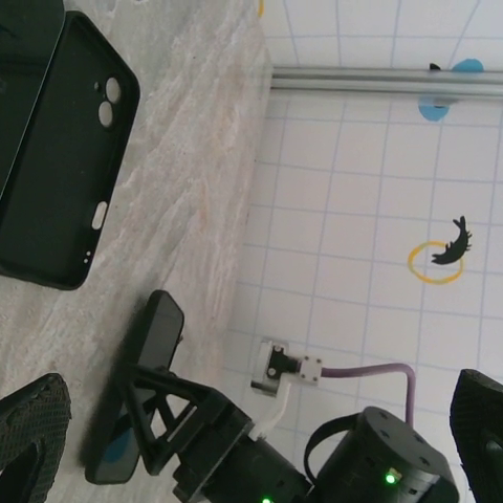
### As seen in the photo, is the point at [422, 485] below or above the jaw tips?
Below.

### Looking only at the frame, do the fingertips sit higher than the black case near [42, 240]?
No.

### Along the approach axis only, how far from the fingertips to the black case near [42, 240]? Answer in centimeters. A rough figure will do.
14 cm.

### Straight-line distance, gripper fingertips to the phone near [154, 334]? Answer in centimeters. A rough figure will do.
27 cm.

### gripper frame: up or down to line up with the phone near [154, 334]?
Down.

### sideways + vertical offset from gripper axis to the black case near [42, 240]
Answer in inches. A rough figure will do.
5 in left, 1 in down.

